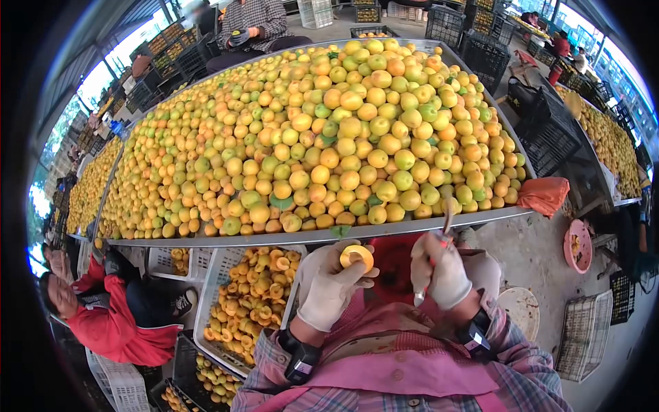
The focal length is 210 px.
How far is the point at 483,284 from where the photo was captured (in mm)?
380

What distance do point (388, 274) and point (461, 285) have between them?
1.781ft

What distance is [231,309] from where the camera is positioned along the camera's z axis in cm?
62.3

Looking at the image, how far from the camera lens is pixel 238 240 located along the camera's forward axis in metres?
0.477

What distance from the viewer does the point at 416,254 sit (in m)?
0.299

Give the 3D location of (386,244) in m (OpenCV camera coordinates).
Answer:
(0.163, 0.150, 0.854)

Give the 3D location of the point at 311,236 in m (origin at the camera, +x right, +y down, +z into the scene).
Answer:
(-0.076, 0.062, 0.449)

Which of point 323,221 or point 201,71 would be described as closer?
point 323,221

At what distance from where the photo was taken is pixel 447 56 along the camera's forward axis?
2.614 ft

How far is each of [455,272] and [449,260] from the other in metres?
0.021

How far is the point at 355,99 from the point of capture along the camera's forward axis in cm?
42.9

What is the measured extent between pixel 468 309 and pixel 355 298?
0.263 meters

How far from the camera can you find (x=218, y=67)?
38.97 inches

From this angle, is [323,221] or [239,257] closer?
[323,221]

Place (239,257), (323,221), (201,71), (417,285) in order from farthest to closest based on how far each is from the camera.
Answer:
(201,71) > (239,257) > (323,221) > (417,285)

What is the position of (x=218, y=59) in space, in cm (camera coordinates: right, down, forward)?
(-87.7, -102.0, 97.0)

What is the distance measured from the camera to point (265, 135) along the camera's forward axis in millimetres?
550

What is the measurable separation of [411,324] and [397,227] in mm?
225

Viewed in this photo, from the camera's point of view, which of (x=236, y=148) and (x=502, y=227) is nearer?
(x=236, y=148)

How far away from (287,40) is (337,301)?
1442 mm

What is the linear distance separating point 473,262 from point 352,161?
0.387 metres

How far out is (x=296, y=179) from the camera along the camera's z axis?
49.5 centimetres

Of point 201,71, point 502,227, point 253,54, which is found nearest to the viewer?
point 502,227
